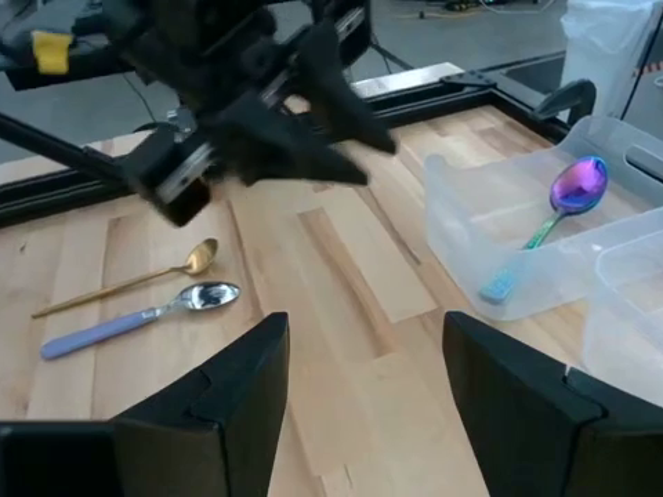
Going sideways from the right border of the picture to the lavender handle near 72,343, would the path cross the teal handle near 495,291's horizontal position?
Yes.
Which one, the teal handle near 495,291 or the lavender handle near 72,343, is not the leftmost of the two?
The teal handle.
